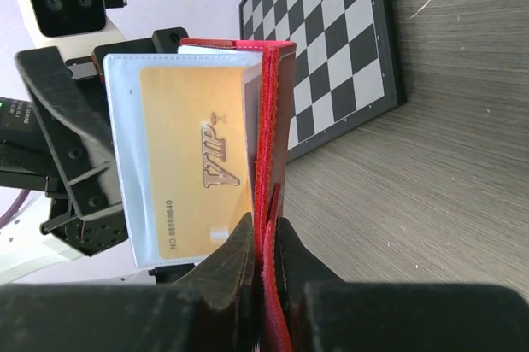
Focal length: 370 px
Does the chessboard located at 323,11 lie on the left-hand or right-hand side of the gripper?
Relative to the gripper, the chessboard located at 323,11 is on the right.
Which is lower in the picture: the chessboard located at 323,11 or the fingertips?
The fingertips are lower in the picture.
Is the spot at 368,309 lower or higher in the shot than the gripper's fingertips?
In the shot, the spot at 368,309 appears lower than the gripper's fingertips.
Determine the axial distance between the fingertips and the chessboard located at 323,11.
Along the gripper's pointing direction, the chessboard located at 323,11 lies ahead of the fingertips by 31.3 cm.
